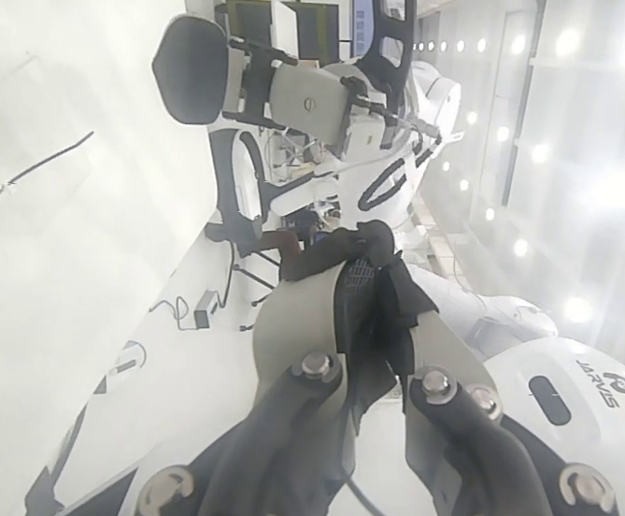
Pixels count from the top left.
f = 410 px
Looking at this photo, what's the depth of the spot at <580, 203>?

Its depth is about 479.7 cm.

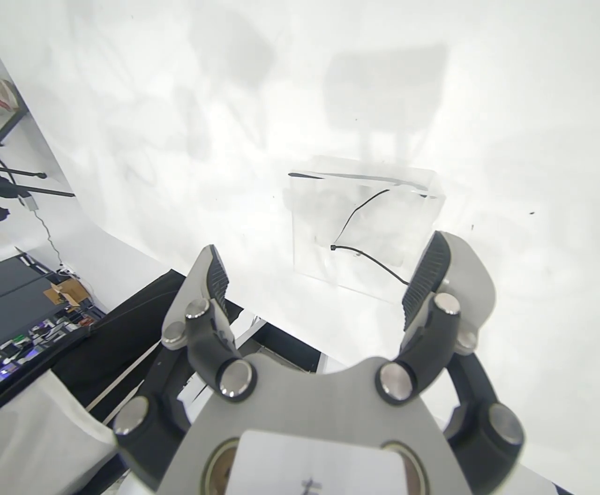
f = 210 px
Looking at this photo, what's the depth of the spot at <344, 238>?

Its depth is about 19.8 cm.

